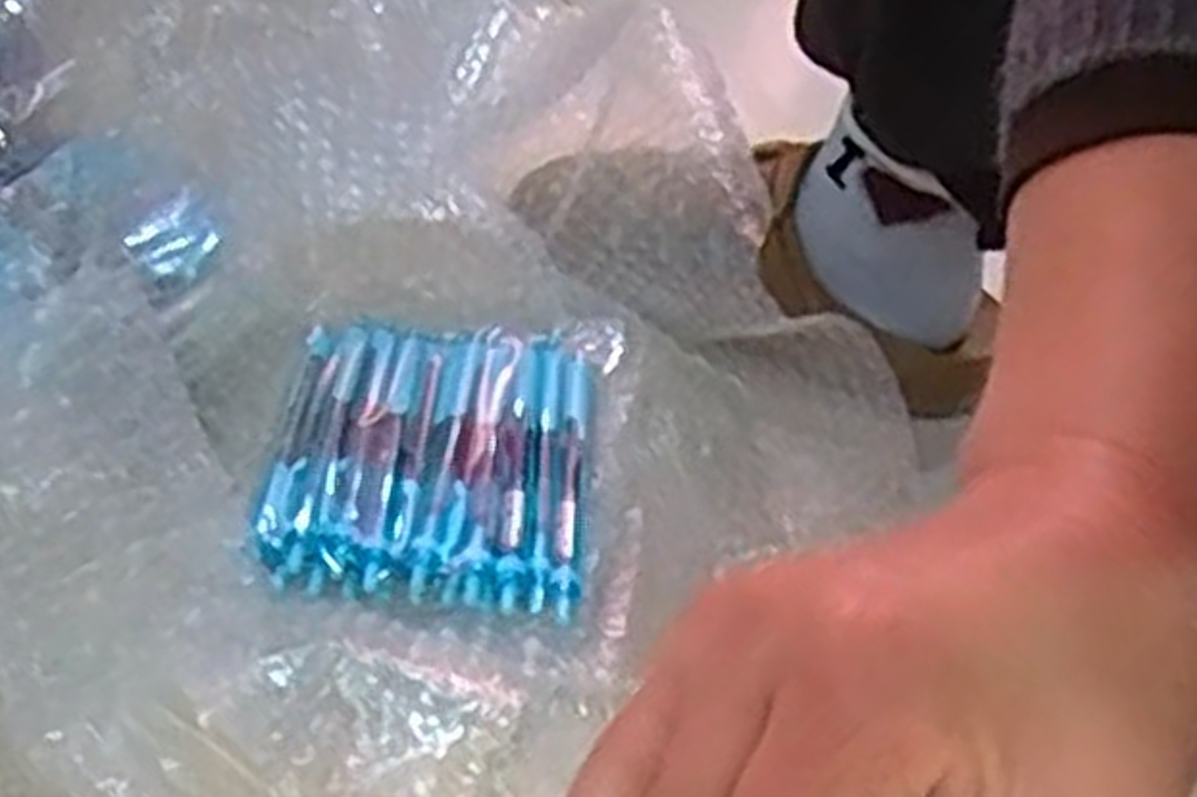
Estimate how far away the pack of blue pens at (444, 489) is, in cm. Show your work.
Endpoints: (254, 506), (586, 503)
Real size: about 13.6 cm
Size in pixels = sqrt((586 - 254)^2 + (506 - 503)^2) = 332 px
Focal length: about 1440 px
Distance = focal length * real size / size in pixels = 1440 * 13.6 / 332 = 59.0 cm
